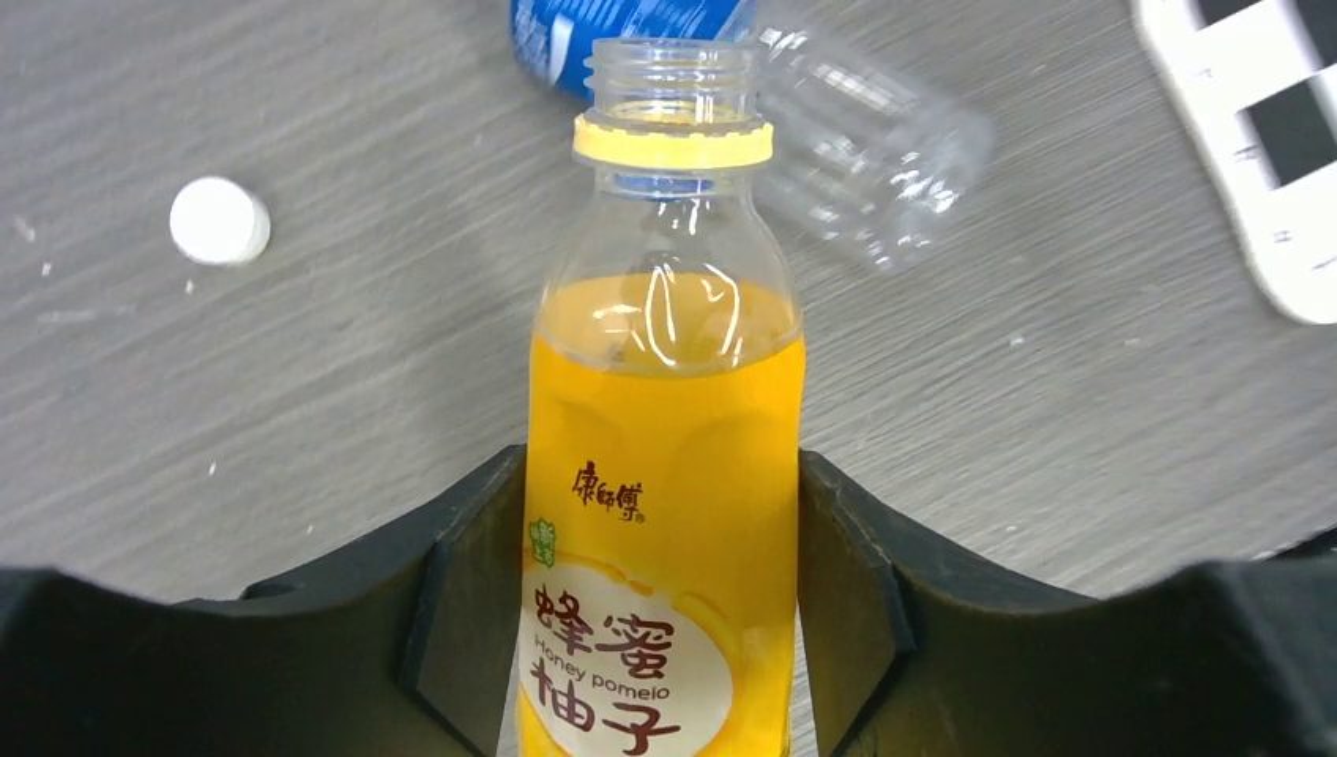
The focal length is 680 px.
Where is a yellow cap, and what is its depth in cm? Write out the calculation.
Pixel: (694, 150)
Edges: (574, 140), (771, 149)
Apparent size = √((771 - 574)² + (149 - 140)²) = 197 px
True size ≈ 3.1 cm
Depth = focal length × true size / apparent size = 680 × 3.1 / 197 = 10.7 cm
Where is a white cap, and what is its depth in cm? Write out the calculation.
Pixel: (219, 216)
Edges: (219, 177), (219, 264)
Apparent size = 264 - 177 = 87 px
True size ≈ 3.3 cm
Depth = focal length × true size / apparent size = 680 × 3.3 / 87 = 25.8 cm
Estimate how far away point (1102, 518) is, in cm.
28.3
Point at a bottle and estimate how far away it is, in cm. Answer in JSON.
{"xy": [666, 358], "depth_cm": 10.6}
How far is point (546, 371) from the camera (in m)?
0.114
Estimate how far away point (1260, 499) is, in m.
0.285
